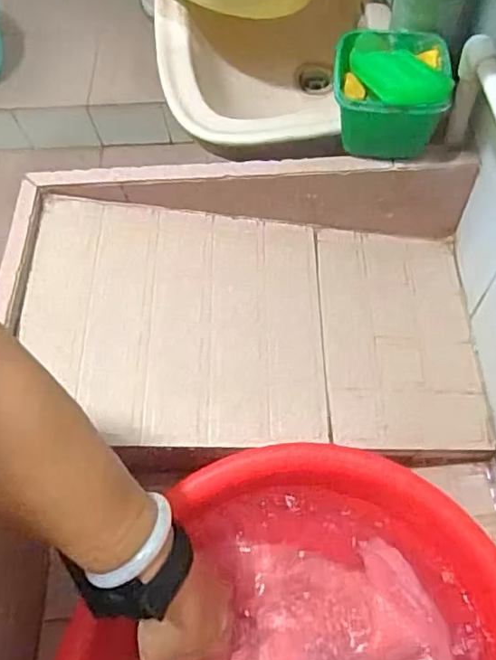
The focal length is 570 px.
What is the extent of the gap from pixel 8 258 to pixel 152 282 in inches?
5.59

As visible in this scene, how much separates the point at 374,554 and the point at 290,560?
7.8cm

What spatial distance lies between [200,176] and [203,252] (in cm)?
8.5

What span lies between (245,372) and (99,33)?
4.987 ft

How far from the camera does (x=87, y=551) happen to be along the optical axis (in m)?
0.379

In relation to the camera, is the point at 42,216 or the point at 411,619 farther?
the point at 42,216

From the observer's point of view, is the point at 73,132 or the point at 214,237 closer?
the point at 214,237

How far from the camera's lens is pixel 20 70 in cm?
158.2

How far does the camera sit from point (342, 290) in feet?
2.126

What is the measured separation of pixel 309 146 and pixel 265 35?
0.346m

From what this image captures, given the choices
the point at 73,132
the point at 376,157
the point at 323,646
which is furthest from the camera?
the point at 73,132

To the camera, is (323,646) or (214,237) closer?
(323,646)

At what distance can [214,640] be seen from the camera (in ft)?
1.498

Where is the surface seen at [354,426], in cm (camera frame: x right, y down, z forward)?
(10.8, 9.6, 58.4)

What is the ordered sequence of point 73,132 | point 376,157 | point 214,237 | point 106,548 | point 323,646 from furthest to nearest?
point 73,132 > point 214,237 > point 376,157 > point 323,646 > point 106,548

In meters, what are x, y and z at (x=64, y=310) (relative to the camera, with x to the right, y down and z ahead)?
(-0.179, -0.021, 0.574)

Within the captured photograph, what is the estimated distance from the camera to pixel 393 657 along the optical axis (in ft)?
1.685

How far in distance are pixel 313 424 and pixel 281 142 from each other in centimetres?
30.6

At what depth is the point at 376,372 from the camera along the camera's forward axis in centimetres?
61.2

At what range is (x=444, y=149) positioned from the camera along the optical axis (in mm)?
580

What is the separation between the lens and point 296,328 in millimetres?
618

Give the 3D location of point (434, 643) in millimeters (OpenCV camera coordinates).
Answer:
(165, 274, 528)

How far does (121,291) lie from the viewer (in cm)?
59.8
